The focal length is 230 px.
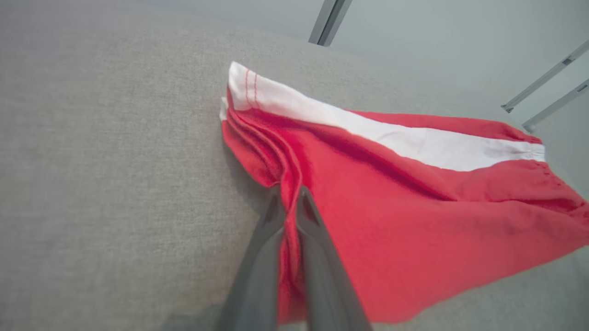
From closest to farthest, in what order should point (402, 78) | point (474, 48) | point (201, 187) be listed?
1. point (201, 187)
2. point (402, 78)
3. point (474, 48)

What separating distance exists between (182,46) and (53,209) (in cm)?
16.2

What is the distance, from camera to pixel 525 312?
0.549 ft

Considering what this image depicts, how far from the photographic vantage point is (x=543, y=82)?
2.986ft

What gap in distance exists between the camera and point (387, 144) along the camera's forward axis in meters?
0.180

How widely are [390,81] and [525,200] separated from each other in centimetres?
20.5

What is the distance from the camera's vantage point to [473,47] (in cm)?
71.1

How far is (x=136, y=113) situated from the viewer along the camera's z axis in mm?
136

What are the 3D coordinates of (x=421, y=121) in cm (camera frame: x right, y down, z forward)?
(12.7, -5.4, 22.4)

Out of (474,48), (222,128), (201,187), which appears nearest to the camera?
(201,187)

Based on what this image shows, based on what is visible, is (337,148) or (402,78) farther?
(402,78)

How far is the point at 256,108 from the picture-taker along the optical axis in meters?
0.141

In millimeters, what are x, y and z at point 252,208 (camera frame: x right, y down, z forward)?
(-24, 19, 129)

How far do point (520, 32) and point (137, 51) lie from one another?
106.7 centimetres

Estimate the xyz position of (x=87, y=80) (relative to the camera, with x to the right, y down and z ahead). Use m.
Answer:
(-0.133, -0.061, 0.139)

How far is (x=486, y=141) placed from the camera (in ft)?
0.751

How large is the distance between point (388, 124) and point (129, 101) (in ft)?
0.631

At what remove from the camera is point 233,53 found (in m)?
0.213

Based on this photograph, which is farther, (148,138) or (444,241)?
(444,241)

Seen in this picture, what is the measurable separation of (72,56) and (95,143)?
8.3 centimetres

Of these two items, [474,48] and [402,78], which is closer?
[402,78]

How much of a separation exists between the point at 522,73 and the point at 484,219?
1.118 meters

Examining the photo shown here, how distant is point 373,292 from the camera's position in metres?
0.121
